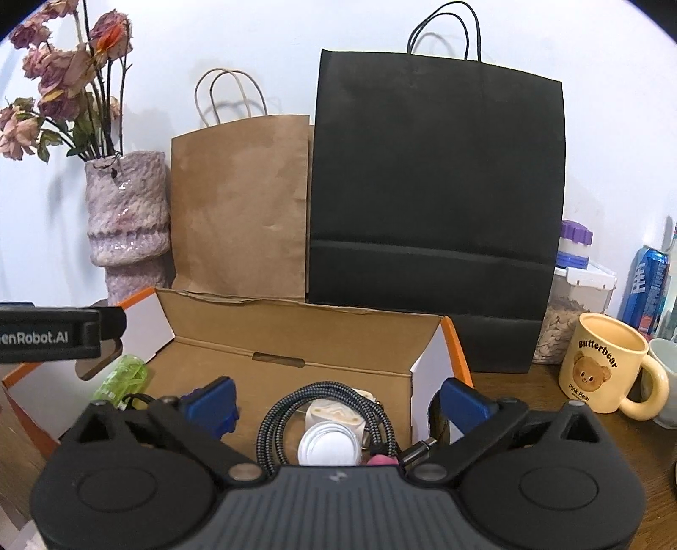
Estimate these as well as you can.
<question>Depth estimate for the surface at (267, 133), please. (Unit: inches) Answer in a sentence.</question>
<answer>I'd estimate 12.5 in.</answer>
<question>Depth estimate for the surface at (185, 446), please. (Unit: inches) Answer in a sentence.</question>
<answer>I'd estimate 2.5 in.</answer>
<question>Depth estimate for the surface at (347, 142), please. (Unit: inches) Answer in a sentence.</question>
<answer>I'd estimate 10.5 in.</answer>
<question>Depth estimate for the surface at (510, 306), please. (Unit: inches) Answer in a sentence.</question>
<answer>I'd estimate 11.4 in.</answer>
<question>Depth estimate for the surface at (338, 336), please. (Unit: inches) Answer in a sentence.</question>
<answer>I'd estimate 12.1 in.</answer>
